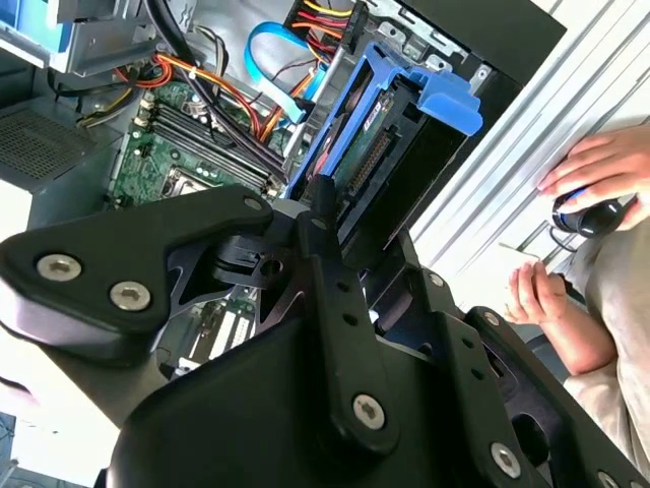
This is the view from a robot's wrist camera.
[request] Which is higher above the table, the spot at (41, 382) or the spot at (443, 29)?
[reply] the spot at (41, 382)
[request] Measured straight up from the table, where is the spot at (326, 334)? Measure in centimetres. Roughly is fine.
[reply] about 37 cm
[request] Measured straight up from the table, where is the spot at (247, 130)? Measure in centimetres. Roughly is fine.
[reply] about 7 cm
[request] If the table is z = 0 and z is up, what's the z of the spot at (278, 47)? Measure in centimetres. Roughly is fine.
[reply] about 0 cm
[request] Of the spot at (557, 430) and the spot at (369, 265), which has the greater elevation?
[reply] the spot at (557, 430)
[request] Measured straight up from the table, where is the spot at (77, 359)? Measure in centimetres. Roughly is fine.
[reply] about 38 cm
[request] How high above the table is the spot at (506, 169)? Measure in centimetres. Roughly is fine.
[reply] about 0 cm
